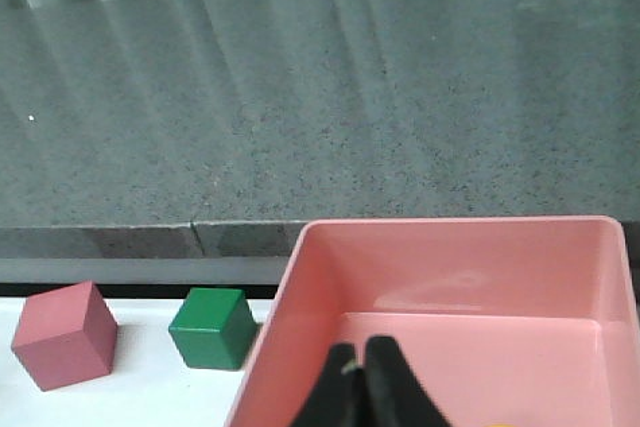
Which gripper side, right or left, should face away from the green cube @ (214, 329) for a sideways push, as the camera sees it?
right
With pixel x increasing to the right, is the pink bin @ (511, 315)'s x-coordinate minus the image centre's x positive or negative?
positive
